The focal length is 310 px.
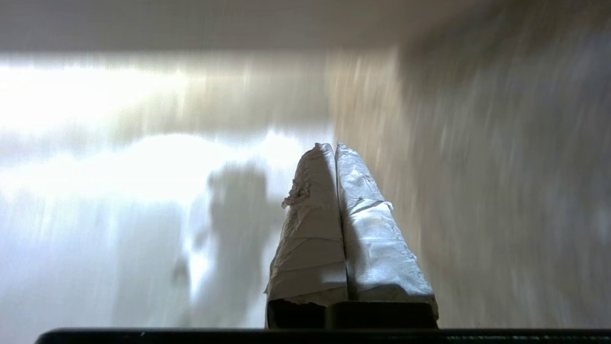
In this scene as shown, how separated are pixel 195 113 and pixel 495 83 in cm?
43.0

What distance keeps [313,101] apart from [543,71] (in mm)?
394

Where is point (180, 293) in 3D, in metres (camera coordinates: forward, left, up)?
(0.508, 0.210, -0.200)

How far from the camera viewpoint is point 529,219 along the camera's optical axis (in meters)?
0.253

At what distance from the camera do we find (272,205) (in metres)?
0.561

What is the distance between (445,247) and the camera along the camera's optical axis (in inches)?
13.76

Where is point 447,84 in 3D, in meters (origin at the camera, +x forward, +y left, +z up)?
(0.317, -0.145, 0.091)

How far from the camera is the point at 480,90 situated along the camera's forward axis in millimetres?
281

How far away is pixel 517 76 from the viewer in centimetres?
24.8

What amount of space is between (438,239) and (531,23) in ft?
0.757

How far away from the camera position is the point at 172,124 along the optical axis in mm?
503

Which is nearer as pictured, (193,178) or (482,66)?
(482,66)

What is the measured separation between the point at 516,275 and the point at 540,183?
0.290 ft

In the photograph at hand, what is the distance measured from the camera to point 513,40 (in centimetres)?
24.7

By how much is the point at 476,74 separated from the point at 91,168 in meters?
0.522

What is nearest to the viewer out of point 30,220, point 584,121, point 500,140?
point 584,121

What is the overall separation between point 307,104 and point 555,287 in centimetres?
44.8

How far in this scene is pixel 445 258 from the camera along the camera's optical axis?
1.154 ft

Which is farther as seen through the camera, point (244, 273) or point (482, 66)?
point (244, 273)

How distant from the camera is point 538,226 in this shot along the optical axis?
247mm

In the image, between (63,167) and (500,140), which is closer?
(500,140)

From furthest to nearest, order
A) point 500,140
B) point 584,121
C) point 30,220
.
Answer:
point 30,220, point 500,140, point 584,121

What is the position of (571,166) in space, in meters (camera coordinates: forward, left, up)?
(0.220, -0.190, 0.004)
